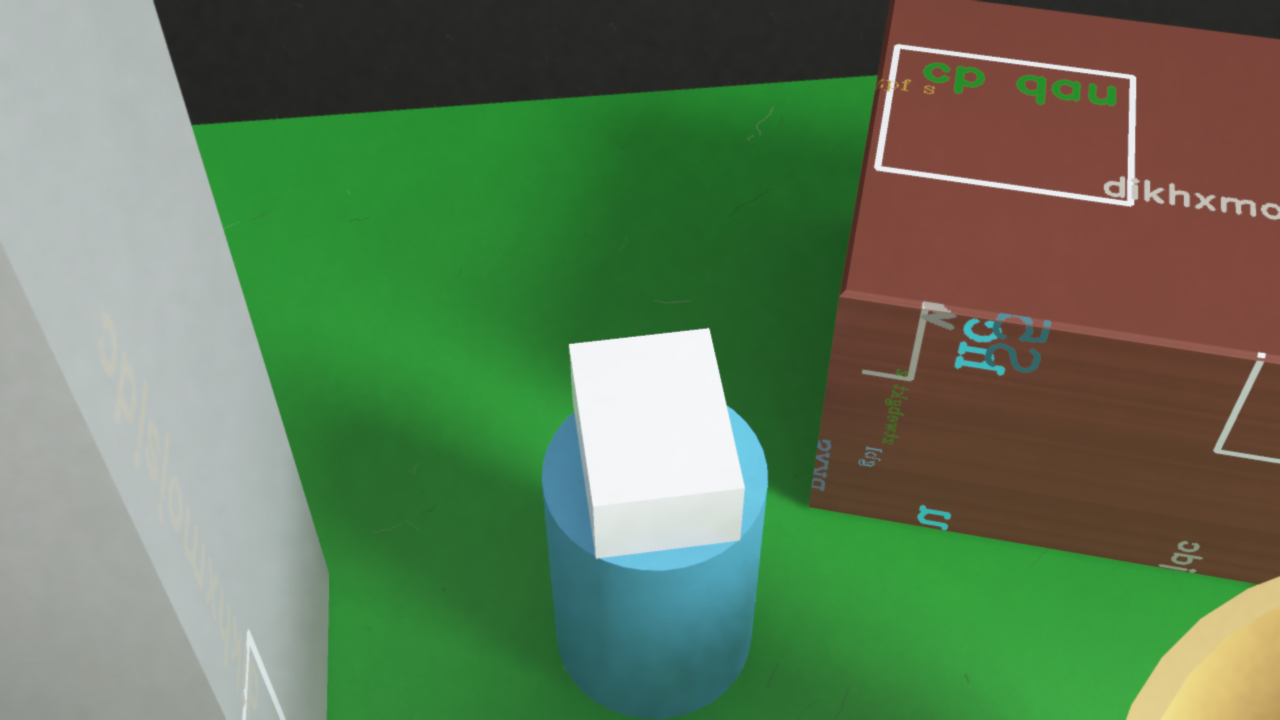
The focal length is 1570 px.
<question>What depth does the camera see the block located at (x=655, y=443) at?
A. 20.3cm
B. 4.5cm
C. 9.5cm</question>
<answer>A</answer>
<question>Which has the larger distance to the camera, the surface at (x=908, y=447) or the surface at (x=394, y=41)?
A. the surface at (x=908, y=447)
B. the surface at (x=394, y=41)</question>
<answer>B</answer>
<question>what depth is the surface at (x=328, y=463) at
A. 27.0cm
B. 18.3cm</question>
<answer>A</answer>
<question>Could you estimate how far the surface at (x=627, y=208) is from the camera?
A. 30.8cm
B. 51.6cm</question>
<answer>A</answer>
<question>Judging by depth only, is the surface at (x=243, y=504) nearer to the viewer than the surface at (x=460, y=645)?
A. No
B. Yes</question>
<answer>B</answer>
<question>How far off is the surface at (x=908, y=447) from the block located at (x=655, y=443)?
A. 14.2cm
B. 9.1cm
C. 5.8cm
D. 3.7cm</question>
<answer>C</answer>
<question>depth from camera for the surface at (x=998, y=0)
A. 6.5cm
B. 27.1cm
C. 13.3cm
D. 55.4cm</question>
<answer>D</answer>
